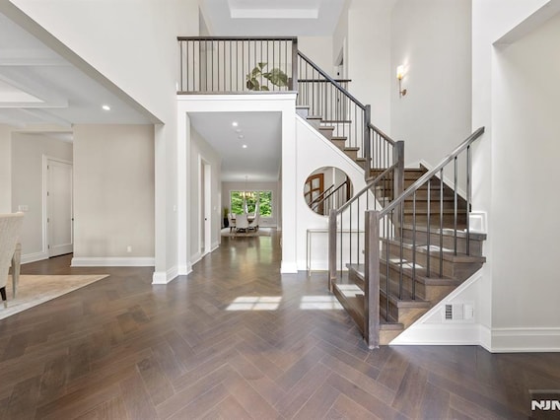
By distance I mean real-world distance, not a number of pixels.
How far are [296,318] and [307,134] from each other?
2995 mm

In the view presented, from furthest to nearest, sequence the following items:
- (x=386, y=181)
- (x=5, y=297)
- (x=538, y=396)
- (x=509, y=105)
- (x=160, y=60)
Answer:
(x=386, y=181) > (x=160, y=60) > (x=5, y=297) > (x=509, y=105) > (x=538, y=396)

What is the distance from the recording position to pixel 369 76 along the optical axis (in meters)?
5.42

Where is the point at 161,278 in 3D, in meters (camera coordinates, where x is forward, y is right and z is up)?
(3.32, -1.76, -1.01)

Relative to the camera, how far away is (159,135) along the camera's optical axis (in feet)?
11.2

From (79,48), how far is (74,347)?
236cm

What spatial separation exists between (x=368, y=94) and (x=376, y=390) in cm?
575

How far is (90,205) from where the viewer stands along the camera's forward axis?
14.5 feet

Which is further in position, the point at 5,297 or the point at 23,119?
the point at 23,119

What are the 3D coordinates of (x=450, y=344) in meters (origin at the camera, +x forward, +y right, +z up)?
(1.87, 1.38, -1.10)

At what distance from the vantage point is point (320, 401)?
1.30 m

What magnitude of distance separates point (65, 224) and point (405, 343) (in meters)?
7.27

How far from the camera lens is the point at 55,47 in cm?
163

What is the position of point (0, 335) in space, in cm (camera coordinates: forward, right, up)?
(194, -245, -110)

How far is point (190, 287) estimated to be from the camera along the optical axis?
3195 mm

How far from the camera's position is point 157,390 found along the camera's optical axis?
1360 millimetres

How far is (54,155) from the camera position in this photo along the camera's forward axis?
5.19m

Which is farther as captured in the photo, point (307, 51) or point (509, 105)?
point (307, 51)

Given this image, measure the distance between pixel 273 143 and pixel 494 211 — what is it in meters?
4.70

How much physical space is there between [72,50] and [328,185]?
5.75 m

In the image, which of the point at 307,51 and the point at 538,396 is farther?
the point at 307,51

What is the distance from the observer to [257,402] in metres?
1.29

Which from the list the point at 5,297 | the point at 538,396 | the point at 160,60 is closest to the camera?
the point at 538,396
